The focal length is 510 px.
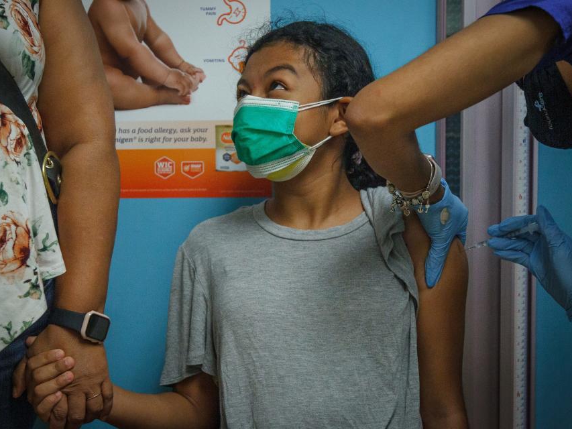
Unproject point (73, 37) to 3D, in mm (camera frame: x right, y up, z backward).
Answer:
(-403, 335, -960)

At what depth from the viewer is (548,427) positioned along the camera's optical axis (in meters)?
1.52

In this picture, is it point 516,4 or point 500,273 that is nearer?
point 516,4

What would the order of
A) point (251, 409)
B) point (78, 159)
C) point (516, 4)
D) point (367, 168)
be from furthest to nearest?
point (367, 168), point (251, 409), point (78, 159), point (516, 4)

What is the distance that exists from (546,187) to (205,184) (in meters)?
1.02

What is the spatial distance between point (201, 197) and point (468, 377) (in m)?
0.98

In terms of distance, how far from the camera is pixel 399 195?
3.61ft

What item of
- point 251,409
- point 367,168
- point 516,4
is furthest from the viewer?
point 367,168

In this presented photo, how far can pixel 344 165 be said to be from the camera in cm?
140

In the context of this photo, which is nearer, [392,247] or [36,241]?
[36,241]

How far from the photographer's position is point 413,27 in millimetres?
1521

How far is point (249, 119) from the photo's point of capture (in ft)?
4.03

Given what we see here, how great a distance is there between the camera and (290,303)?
121 cm

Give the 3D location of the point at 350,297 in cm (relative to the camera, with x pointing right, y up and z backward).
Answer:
(15, -20, -121)

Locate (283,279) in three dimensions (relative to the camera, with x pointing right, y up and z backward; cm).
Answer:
(-1, -16, -123)

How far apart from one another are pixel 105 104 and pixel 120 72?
1.97 ft

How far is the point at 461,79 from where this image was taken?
0.75m

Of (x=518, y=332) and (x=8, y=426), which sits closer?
(x=8, y=426)

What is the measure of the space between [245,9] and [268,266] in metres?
0.81

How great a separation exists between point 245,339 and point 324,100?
61cm

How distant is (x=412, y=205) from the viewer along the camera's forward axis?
3.67ft

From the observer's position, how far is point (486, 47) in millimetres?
739

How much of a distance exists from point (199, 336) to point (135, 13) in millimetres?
974
